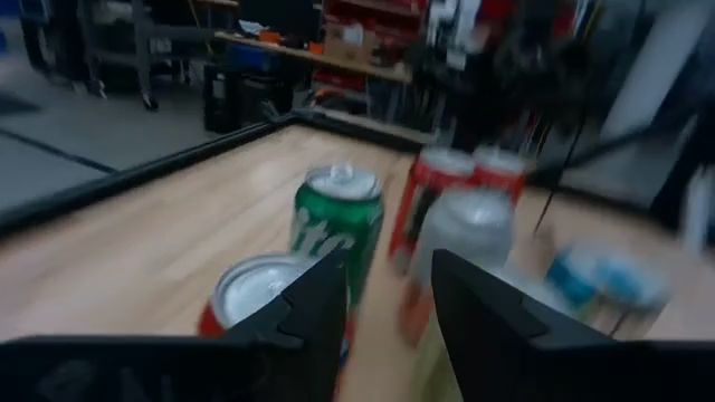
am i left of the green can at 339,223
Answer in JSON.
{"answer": false}
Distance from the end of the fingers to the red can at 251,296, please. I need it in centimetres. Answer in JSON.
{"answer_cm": 7.0}
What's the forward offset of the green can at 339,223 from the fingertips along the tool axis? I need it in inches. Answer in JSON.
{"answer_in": 5.0}
